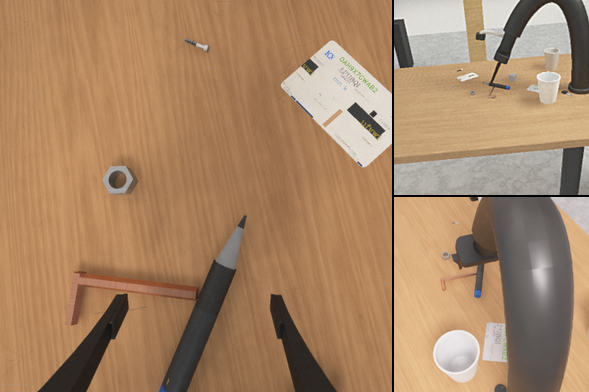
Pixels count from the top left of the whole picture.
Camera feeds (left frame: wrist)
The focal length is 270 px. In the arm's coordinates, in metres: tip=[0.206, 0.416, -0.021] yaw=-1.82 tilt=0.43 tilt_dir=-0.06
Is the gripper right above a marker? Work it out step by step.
Marker: pixel (203, 316)
Going straight down, the gripper lands at: (204, 292)
Error right in the image ≈ -0.001 m
Error up in the image ≈ -0.014 m
Image right, in the arm's axes = (cos(yaw), sin(yaw)) = (cos(-1.82), sin(-1.82)) = (-0.247, -0.969)
Image up, in the arm's axes = (-sin(yaw), cos(yaw)) = (0.969, -0.247)
Move = error right * image right + error up * image up = -0.001 * (-0.247, -0.969) + (-0.014) * (0.969, -0.247) = (-0.013, 0.004) m
Target = tip + move = (0.206, 0.416) + (-0.013, 0.004) = (0.193, 0.420) m
Length of the move = sqrt((-0.013)^2 + 0.004^2) = 0.014 m
Lined up (within 0.02 m)? 0.014 < 0.02, so yes
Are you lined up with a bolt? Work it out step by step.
Bolt: pixel (198, 45)
Going straight down, the gripper lands at: (204, 292)
Error right in the image ≈ -0.010 m
Error up in the image ≈ 0.178 m
Image right, in the arm's axes = (cos(yaw), sin(yaw)) = (cos(-1.82), sin(-1.82)) = (-0.247, -0.969)
Image up, in the arm's axes = (-sin(yaw), cos(yaw)) = (0.969, -0.247)
Move = error right * image right + error up * image up = -0.010 * (-0.247, -0.969) + 0.178 * (0.969, -0.247) = (0.175, -0.034) m
Target = tip + move = (0.206, 0.416) + (0.175, -0.034) = (0.381, 0.382) m
Length of the move = sqrt(0.175^2 + (-0.034)^2) = 0.178 m
Lined up (within 0.02 m)? 0.178 >= 0.02, so no
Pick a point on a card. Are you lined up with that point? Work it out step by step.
Card: pixel (348, 103)
Going straight down, the gripper lands at: (204, 292)
Error right in the image ≈ 0.100 m
Error up in the image ≈ 0.132 m
Image right, in the arm's axes = (cos(yaw), sin(yaw)) = (cos(-1.82), sin(-1.82)) = (-0.247, -0.969)
Image up, in the arm's axes = (-sin(yaw), cos(yaw)) = (0.969, -0.247)
Move = error right * image right + error up * image up = 0.100 * (-0.247, -0.969) + 0.132 * (0.969, -0.247) = (0.103, -0.130) m
Target = tip + move = (0.206, 0.416) + (0.103, -0.130) = (0.309, 0.286) m
Length of the move = sqrt(0.103^2 + (-0.130)^2) = 0.166 m
Lined up (within 0.02 m)? 0.166 >= 0.02, so no
